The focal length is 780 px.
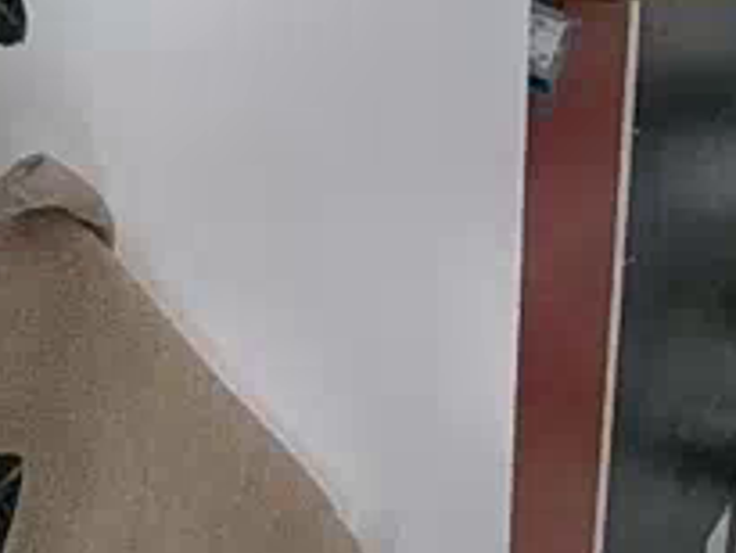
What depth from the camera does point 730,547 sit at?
563.2 centimetres

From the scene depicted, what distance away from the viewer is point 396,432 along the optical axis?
1.574 ft

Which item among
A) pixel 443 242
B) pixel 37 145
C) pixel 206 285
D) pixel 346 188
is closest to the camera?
pixel 37 145

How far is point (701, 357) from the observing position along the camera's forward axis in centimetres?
435.0

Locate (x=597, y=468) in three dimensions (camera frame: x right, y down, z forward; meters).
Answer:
(0.936, 0.784, 3.243)

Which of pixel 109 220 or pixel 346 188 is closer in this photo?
pixel 109 220

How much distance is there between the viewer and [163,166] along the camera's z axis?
316 millimetres

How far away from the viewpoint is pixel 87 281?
11.22 inches

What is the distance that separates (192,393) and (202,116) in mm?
118

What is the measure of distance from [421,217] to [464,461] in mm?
189

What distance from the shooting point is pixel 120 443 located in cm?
30.8

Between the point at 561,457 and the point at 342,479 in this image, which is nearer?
the point at 342,479

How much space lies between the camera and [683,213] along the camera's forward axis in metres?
3.731

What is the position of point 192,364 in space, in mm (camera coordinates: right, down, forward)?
(-75, 37, 328)

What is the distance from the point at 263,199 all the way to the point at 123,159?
80 millimetres

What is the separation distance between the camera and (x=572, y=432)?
2956mm

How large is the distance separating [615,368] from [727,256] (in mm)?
1701

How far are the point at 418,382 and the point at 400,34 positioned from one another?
0.211m

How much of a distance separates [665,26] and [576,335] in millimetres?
1373

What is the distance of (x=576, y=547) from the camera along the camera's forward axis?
3.157 meters

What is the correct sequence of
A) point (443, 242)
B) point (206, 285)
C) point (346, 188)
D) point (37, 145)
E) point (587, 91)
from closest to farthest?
1. point (37, 145)
2. point (206, 285)
3. point (346, 188)
4. point (443, 242)
5. point (587, 91)

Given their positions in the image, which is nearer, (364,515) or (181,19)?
(181,19)

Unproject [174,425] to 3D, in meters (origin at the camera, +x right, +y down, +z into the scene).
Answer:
(-0.082, 0.063, 0.328)
